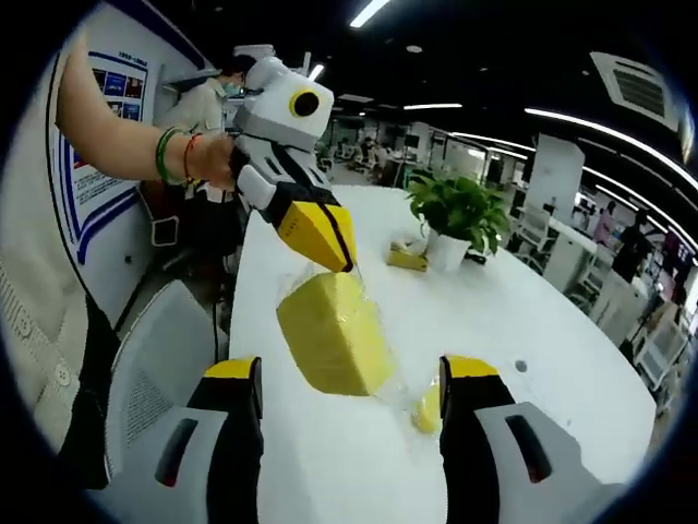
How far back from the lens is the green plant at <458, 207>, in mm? 605
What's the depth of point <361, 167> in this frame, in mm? 5570
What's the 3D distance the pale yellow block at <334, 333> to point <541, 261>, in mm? 3418
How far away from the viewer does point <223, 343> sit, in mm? 387
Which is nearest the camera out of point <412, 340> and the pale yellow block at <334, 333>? pale yellow block at <334, 333>
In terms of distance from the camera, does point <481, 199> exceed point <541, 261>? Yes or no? No
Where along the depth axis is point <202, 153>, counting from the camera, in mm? 185
